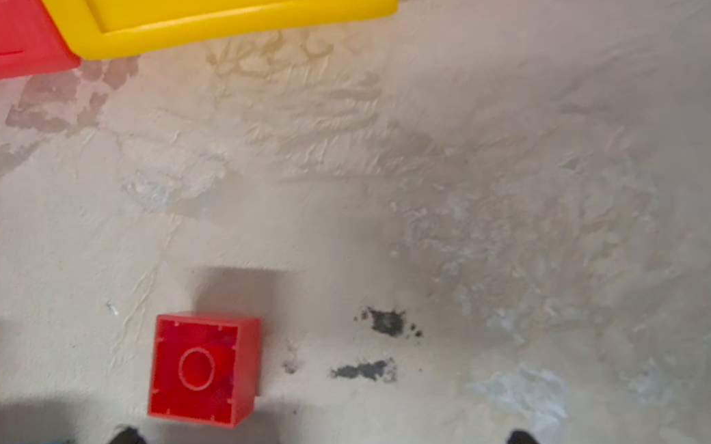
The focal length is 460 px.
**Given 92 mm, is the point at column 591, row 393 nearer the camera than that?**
No

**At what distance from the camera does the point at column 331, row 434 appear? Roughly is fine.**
It's about 169 mm away.

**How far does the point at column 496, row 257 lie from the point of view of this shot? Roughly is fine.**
Roughly 168 mm from the viewpoint.

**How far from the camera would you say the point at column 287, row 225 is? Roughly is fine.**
179 mm from the camera.

